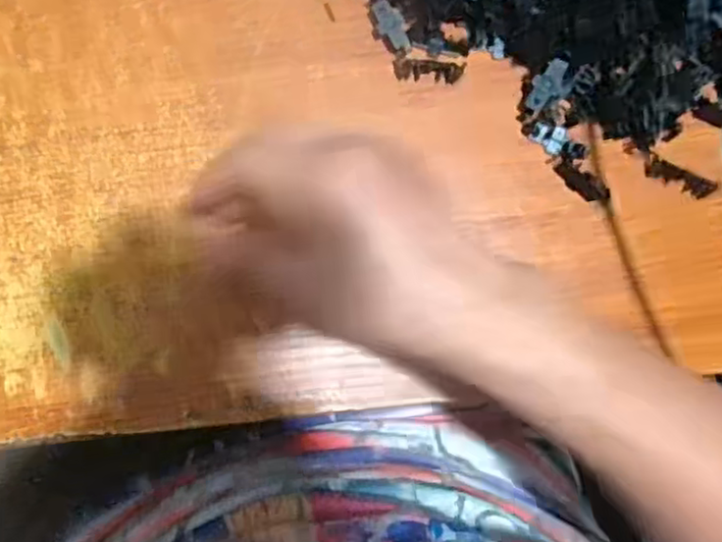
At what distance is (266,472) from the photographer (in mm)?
385

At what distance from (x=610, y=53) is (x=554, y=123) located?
41mm

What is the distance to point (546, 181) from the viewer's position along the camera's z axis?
0.365 m

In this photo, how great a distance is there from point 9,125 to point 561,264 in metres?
0.301

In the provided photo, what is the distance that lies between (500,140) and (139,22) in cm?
20.3

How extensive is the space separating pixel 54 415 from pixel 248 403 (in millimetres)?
100

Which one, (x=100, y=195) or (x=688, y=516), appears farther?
(x=100, y=195)

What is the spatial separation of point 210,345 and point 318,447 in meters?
0.108

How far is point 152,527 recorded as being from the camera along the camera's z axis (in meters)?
0.366

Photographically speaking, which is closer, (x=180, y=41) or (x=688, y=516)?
(x=688, y=516)

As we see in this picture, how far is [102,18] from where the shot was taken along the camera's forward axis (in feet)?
1.097

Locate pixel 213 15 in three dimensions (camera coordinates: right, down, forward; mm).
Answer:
(-81, -138, 343)

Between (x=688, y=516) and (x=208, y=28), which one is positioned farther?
(x=208, y=28)

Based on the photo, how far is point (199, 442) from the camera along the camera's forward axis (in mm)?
421

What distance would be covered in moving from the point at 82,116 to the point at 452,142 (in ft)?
0.647

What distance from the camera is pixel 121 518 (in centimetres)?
38.6

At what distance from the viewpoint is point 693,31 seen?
0.345 m

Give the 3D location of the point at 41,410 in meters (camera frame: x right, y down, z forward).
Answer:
(-0.166, 0.072, 0.318)

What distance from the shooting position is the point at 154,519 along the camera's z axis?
37.1 cm

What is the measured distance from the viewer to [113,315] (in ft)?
1.070

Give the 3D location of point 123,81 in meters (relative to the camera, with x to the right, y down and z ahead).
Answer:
(-0.128, -0.101, 0.334)
